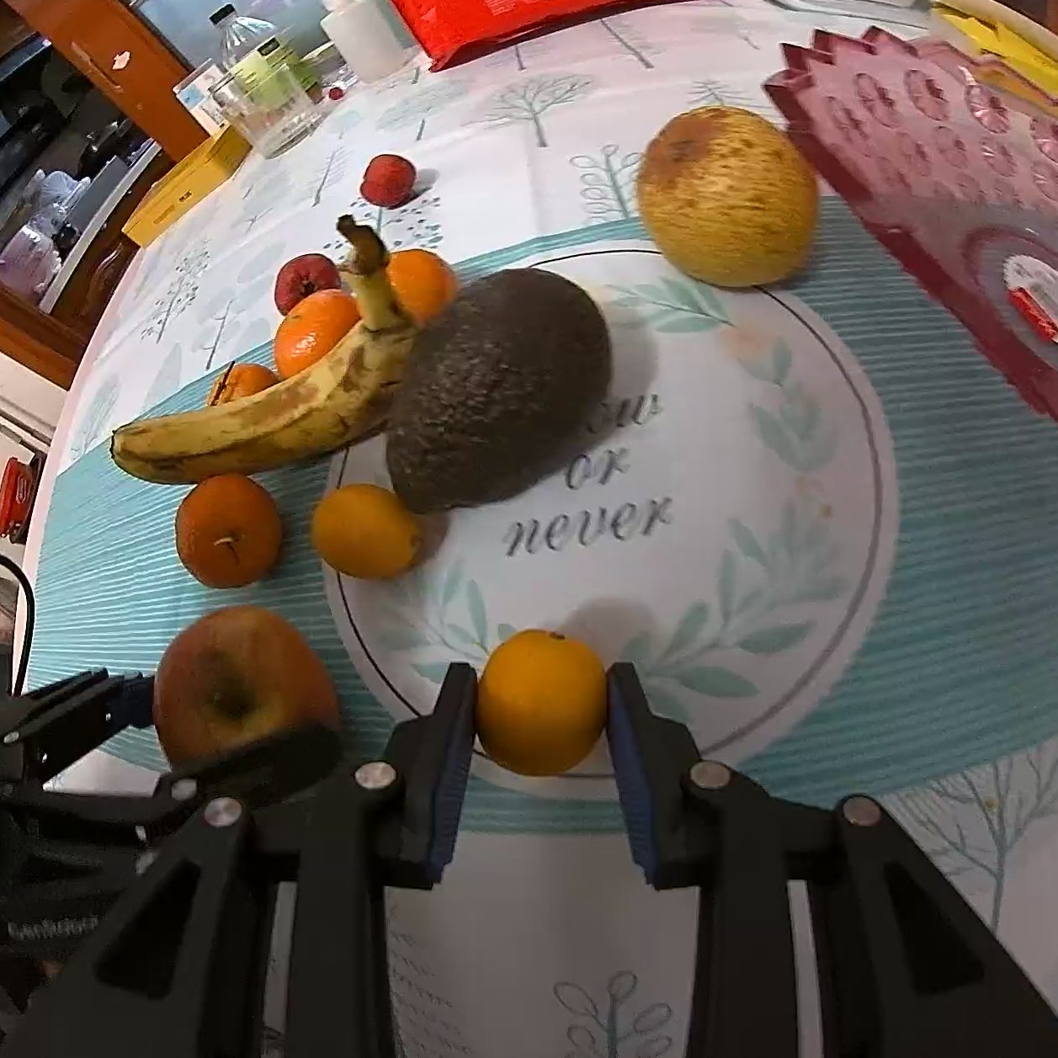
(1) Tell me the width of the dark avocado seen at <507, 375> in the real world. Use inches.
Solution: approx. 2.2in
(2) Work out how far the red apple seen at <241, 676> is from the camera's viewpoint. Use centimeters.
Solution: approx. 12.6cm
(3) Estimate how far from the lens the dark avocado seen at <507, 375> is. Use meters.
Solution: approx. 0.129m
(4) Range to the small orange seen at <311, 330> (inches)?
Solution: approx. 7.1in
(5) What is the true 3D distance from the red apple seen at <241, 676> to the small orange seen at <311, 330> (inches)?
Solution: approx. 5.3in
